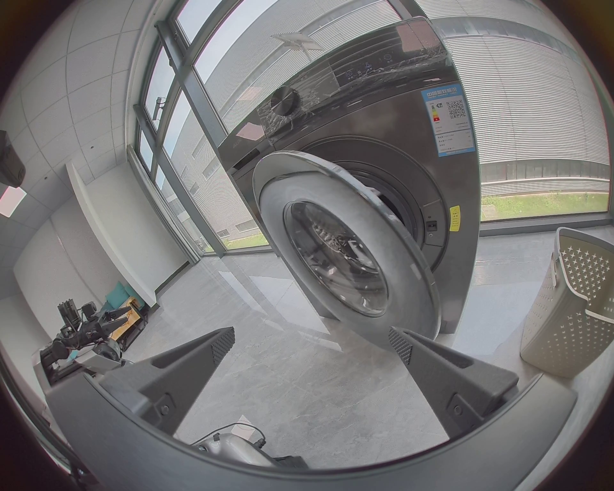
Pixel <390, 158> has a depth from the camera of 252mm.
Checking pixel <445, 150> against pixel <379, 377>, the farther from the camera turns out to be pixel <379, 377>.
As the crow flies, pixel <233, 244> to pixel <224, 245> is 268mm.
Between pixel <390, 158> and pixel <243, 370>, the distance is 1010mm.
